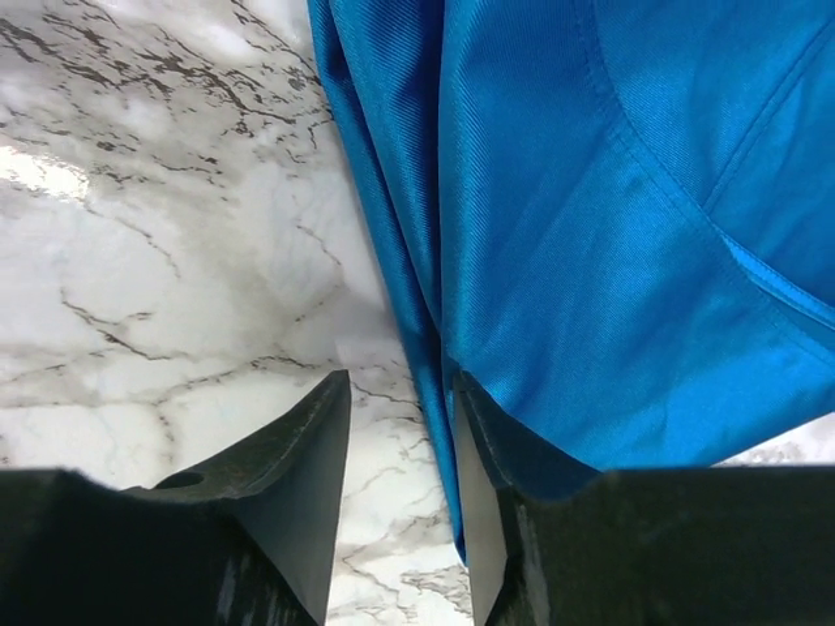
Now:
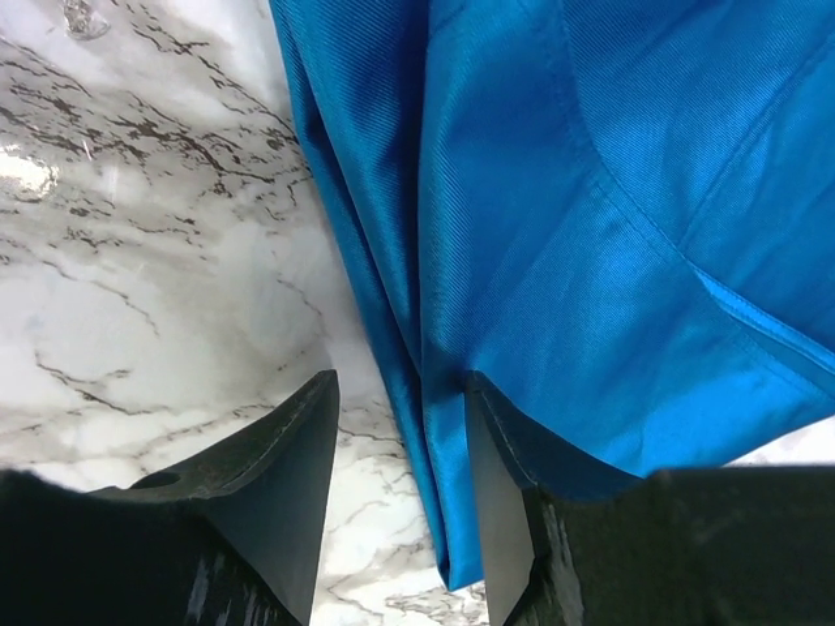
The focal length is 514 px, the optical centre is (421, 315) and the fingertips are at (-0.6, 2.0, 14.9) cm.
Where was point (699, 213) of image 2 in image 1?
[726, 174]
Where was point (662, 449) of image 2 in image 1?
[687, 426]
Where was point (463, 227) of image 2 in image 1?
[484, 165]
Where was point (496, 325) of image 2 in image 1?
[518, 282]
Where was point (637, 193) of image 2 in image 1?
[660, 149]
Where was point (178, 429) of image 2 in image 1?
[196, 378]
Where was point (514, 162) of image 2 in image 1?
[534, 107]
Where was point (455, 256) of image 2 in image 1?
[476, 199]
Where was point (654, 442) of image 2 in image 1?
[679, 419]
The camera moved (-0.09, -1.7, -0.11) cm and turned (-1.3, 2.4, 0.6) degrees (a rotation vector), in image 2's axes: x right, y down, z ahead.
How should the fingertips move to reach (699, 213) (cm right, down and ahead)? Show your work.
Same point in image 1: (726, 174)
Lens distortion: small
Without the rotation = (726, 174) rotated by (1.3, -2.4, -0.6) degrees = (698, 162)
Disparity in y = 162 − 213 = -51 px
Pixels from centre = 162 − 315 = -153 px
Depth = (focal length × move down − pixels from centre × move ahead) ÷ disparity = (514 × (-1.7) − (-153) × (-0.11)) ÷ (-51) = (-873.8 − 16.83) ÷ (-51) = -890.63 ÷ (-51) = 17.5 cm
Right of the camera = (x − centre x) × depth ÷ focal length = (699 − 421) × 17.5 ÷ 514 = 9.5 cm
Down from the camera = (y − centre y) × depth ÷ focal length = (213 − 315) × 17.5 ÷ 514 = -3.5 cm
From the fingertips = (right, down, depth) − fingertips = (9.5, -3.5, 17.5) − (-0.6, 2.0, 14.9) = (10.1, -5.5, 2.6) cm
Is that point where the fingertips would close? no
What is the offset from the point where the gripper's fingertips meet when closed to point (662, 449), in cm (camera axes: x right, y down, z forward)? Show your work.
Same point in image 1: (687, 426)
Lens distortion: small
Without the rotation = (687, 426) rotated by (1.3, -2.4, -0.6) degrees = (660, 409)
Disparity in y = 409 − 449 = -40 px
Pixels from centre = 409 − 315 = 94 px
Depth = (focal length × move down − pixels from centre × move ahead) ÷ disparity = (514 × (-1.7) − 94 × (-0.11)) ÷ (-40) = (-873.8 − (-10.34)) ÷ (-40) = -863.46 ÷ (-40) = 21.6 cm
Right of the camera = (x − centre x) × depth ÷ focal length = (662 − 421) × 21.6 ÷ 514 = 10.1 cm
Down from the camera = (y − centre y) × depth ÷ focal length = (449 − 315) × 21.6 ÷ 514 = 5.6 cm
From the fingertips = (right, down, depth) − fingertips = (10.1, 5.6, 21.6) − (-0.6, 2.0, 14.9) = (10.7, 3.6, 6.7) cm
Is that point where the fingertips would close? no
